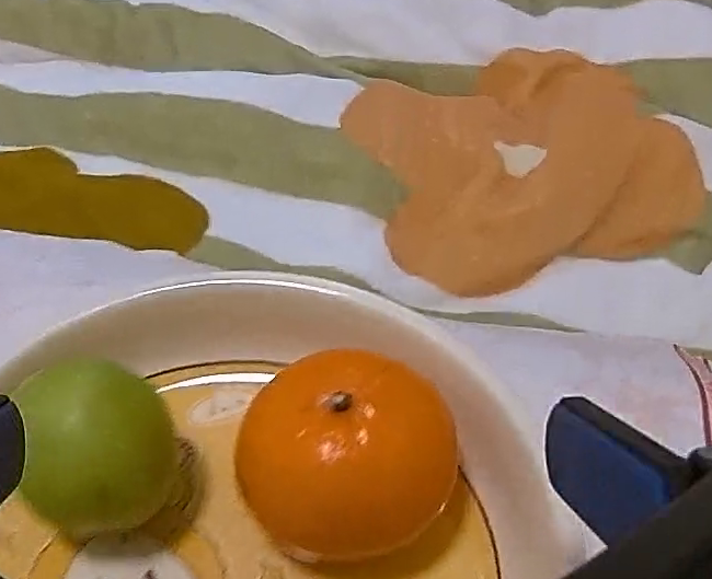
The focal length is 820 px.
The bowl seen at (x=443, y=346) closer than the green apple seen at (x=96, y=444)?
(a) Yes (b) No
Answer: b
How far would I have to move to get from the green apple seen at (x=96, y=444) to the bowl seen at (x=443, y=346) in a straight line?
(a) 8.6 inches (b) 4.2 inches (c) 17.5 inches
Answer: b
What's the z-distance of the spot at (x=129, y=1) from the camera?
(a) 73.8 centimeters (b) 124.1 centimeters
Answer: a
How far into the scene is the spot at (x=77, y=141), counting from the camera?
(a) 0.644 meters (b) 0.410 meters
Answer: a
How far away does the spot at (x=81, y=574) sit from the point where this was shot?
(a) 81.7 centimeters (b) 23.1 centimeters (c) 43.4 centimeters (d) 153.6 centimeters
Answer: b
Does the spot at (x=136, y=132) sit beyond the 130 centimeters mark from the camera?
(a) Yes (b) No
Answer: b
